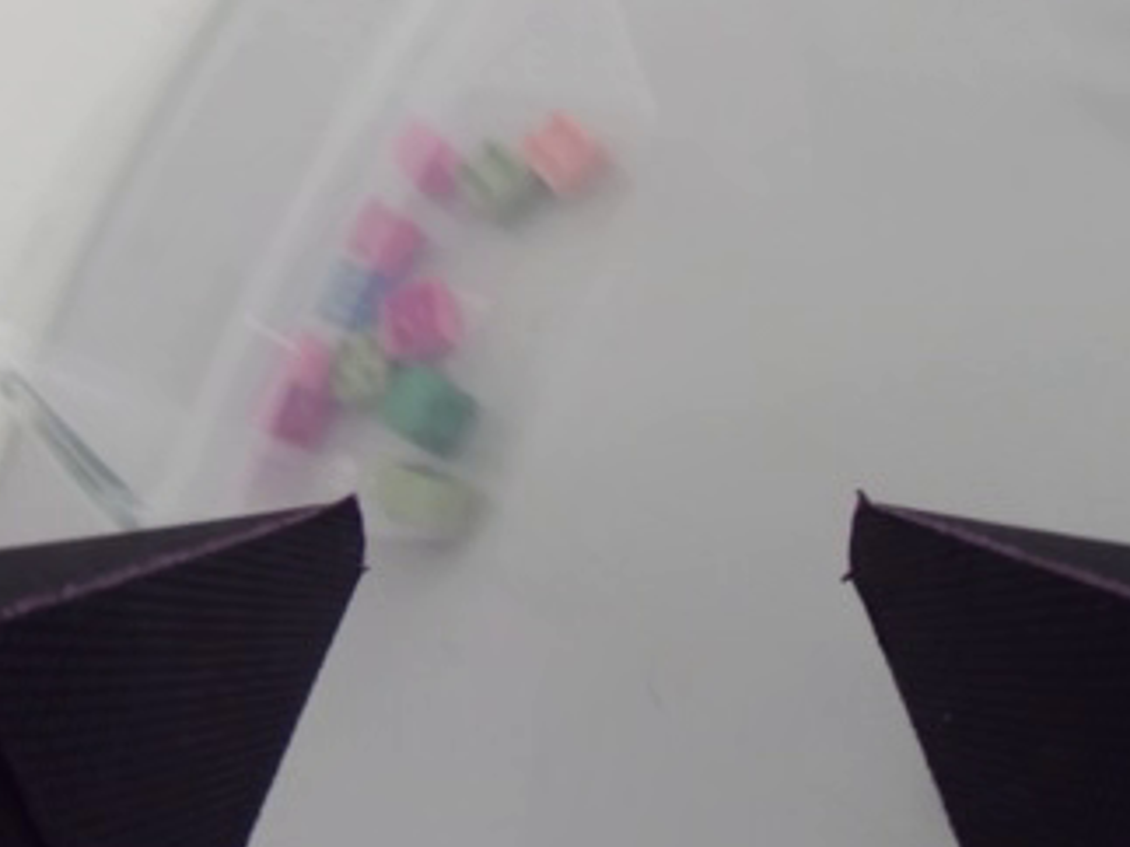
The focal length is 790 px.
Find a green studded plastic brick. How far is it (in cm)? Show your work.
Pixel: (432, 407)
Edge pixels: (391, 389), (469, 428)
Apparent size = sqrt((469 - 391)^2 + (428 - 389)^2) = 87 px
True size ≈ 3.9 cm
Depth = focal length * true size / apparent size = 790 * 3.9 / 87 = 35.4 cm
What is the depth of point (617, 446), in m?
0.33
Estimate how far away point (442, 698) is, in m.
0.31
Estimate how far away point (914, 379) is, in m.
0.29
